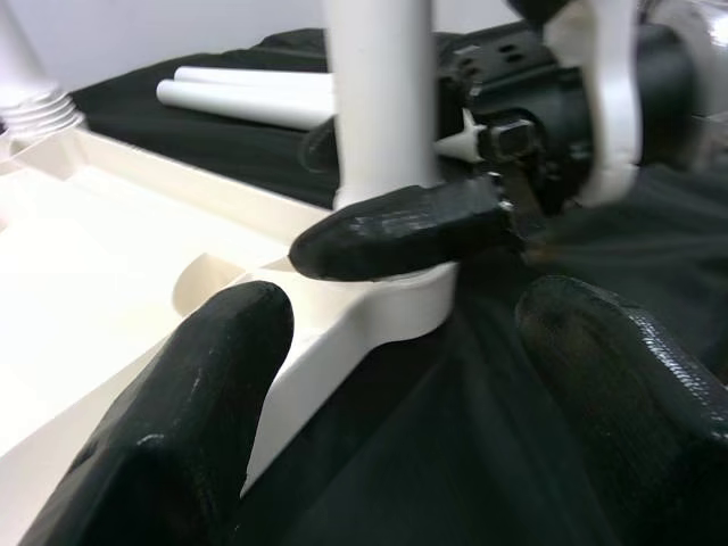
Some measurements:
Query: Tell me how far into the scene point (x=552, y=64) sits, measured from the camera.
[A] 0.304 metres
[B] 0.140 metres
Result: B
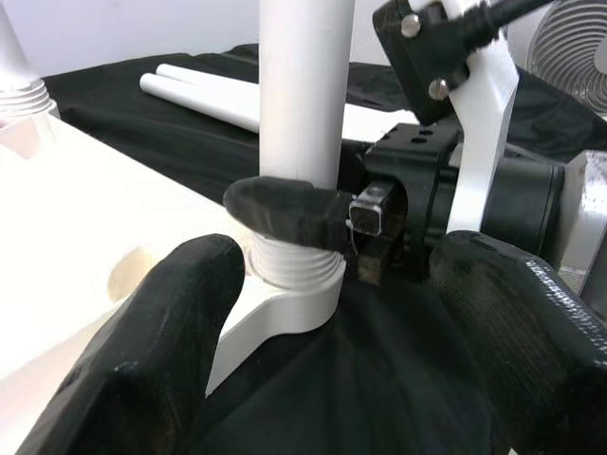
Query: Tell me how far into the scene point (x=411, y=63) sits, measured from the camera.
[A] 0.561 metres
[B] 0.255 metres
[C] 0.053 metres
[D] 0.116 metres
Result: D
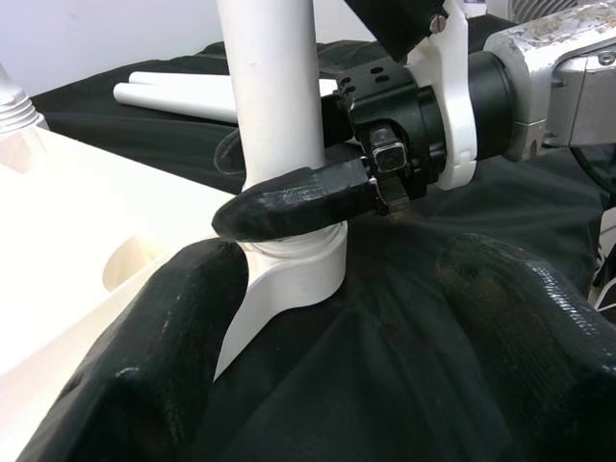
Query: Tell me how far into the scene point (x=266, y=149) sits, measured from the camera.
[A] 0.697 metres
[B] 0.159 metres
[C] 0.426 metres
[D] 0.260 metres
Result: B
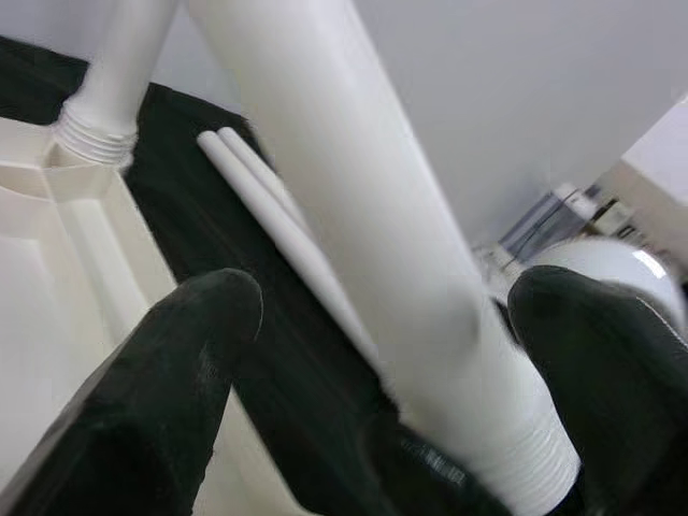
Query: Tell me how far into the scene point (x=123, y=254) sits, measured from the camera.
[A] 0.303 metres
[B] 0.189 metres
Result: A
